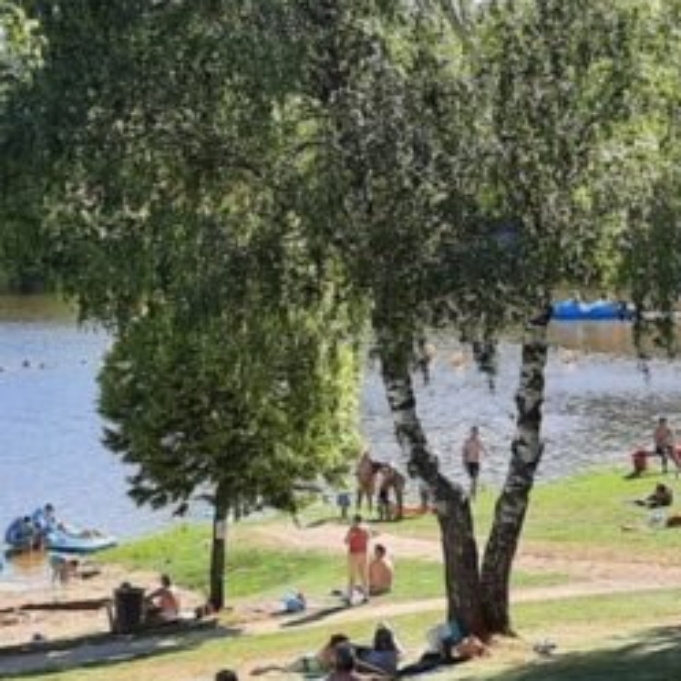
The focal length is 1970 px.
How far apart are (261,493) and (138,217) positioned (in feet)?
39.8

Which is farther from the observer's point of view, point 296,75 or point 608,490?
point 608,490

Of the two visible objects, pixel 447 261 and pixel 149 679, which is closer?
pixel 447 261

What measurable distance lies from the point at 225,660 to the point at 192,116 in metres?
8.81

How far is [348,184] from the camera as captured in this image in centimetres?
2195

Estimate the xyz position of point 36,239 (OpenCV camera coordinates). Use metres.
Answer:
(-3.47, -1.17, 22.97)

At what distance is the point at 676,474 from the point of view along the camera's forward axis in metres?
43.6

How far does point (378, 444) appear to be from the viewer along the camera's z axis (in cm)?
5462

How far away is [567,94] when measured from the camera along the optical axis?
22.5 meters

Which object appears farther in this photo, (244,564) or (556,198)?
(244,564)

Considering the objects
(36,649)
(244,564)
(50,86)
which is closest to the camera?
(50,86)

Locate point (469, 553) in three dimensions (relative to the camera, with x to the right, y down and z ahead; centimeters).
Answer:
(163, 271, 2502)

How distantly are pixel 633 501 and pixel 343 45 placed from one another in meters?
20.3

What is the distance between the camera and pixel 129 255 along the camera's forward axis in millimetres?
22766

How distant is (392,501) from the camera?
142 feet

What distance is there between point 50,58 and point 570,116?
5841 millimetres

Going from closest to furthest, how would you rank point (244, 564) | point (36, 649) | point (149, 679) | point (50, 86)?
point (50, 86), point (149, 679), point (36, 649), point (244, 564)

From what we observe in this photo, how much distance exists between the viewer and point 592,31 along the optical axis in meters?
22.7

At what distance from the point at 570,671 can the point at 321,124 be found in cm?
678

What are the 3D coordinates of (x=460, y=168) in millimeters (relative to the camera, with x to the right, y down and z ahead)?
(1343, -1927, 21956)

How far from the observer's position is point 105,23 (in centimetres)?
2174

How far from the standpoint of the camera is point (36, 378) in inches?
2871

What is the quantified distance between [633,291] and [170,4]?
6257mm
